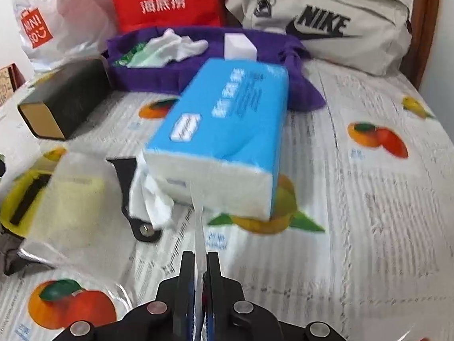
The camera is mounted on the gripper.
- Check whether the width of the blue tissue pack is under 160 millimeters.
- yes
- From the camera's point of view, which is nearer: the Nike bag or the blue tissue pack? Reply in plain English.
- The blue tissue pack is closer to the camera.
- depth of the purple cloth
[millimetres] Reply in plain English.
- The camera is 289 millimeters from the purple cloth.
